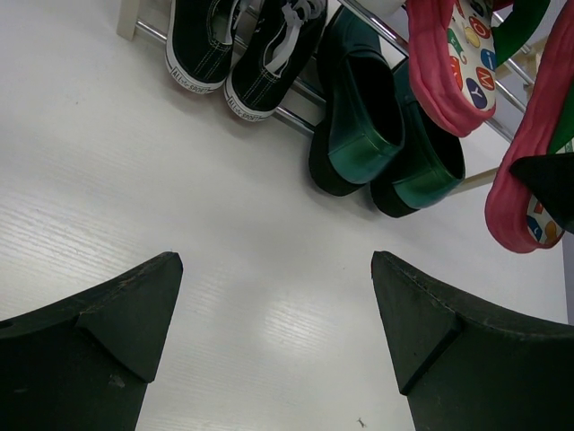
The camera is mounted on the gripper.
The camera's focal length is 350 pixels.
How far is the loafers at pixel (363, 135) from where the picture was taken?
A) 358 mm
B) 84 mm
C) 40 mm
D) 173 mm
A
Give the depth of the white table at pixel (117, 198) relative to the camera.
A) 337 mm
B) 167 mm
A
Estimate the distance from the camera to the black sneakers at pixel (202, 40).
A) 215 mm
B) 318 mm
B
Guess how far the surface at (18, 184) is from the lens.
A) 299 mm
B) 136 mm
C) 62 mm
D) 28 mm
A
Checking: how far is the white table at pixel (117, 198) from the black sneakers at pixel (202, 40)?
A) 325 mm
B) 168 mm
B
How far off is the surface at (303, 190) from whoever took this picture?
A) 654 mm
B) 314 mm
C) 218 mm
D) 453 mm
D
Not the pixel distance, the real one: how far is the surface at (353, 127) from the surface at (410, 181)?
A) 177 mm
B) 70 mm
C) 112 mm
C
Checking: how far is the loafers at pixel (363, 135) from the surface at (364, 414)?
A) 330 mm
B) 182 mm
A
